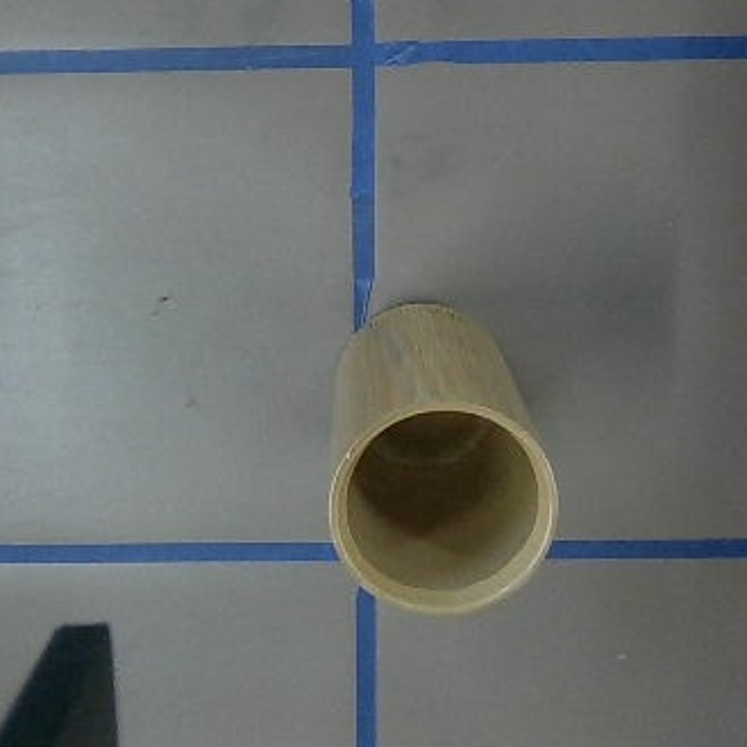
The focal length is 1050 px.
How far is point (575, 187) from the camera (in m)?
0.471
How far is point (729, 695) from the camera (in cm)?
53.0
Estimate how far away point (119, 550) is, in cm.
51.8
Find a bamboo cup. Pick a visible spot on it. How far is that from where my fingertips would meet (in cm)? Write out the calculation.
Where the fingertips would meet: pixel (429, 646), depth ≈ 16.0 cm
Bamboo cup: pixel (443, 491), depth ≈ 45.8 cm
Ahead = object depth − fingertip depth = 45.8 − 16.0 = 29.8 cm
Right of the fingertips ≈ 2.6 cm
Down from the fingertips ≈ 4.5 cm
Straight-line distance = √(ahead² + right² + down²) = √(29.8² + 2.6² + 4.5²) = 30.2 cm
